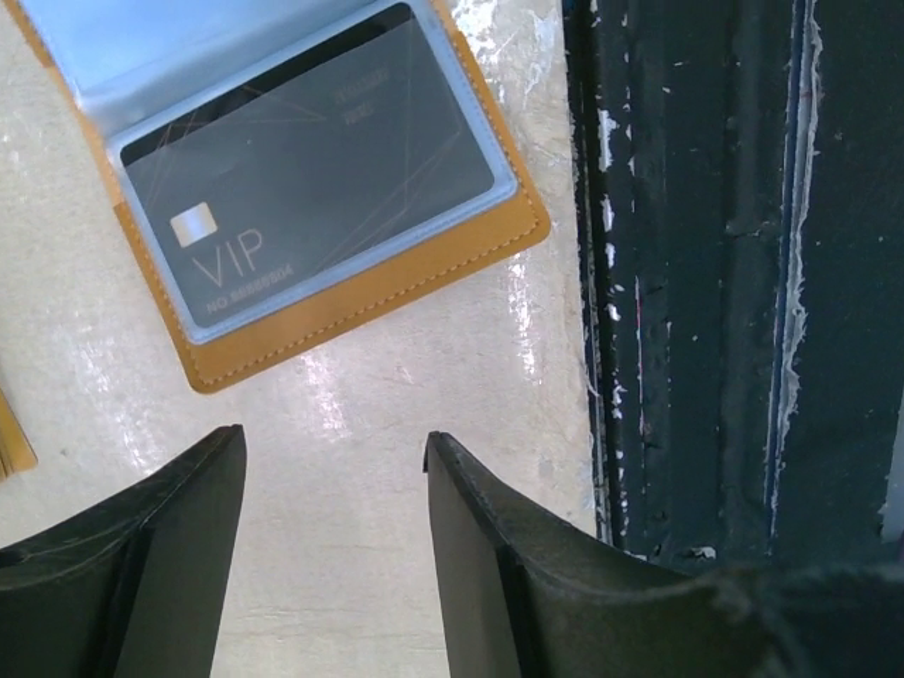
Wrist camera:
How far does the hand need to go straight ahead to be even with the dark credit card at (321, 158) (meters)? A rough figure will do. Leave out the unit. 0.06
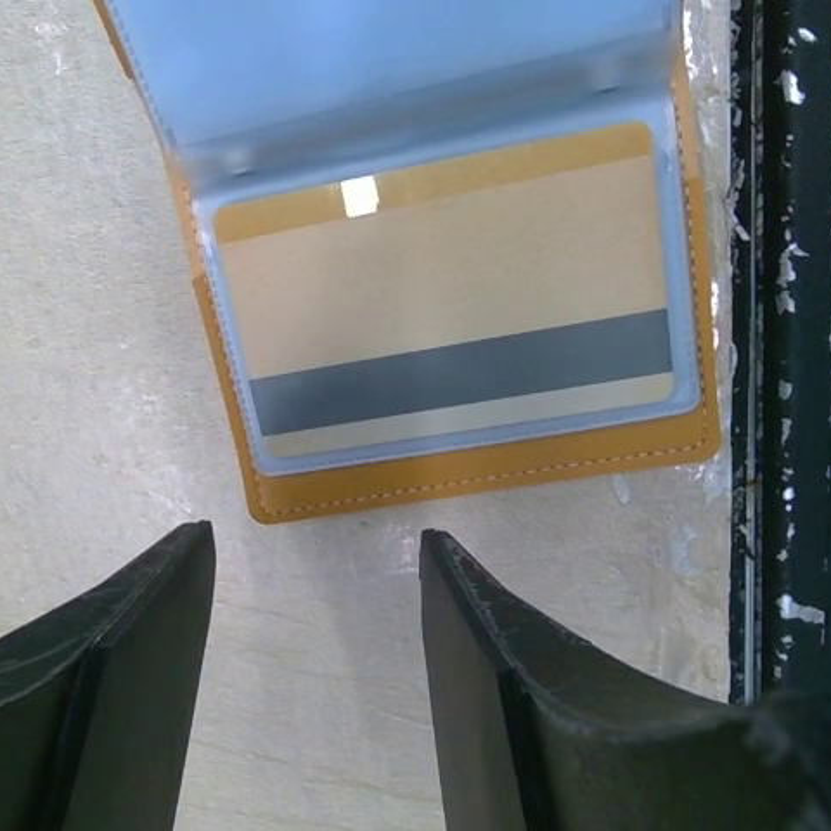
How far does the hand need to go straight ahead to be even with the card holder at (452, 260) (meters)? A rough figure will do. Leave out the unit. 0.04
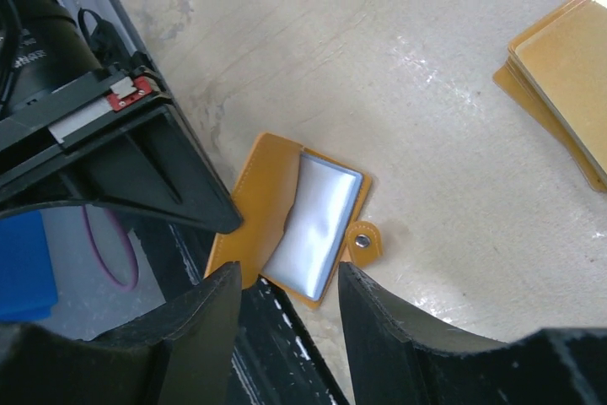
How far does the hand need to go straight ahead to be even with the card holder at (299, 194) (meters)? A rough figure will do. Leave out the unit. 0.11
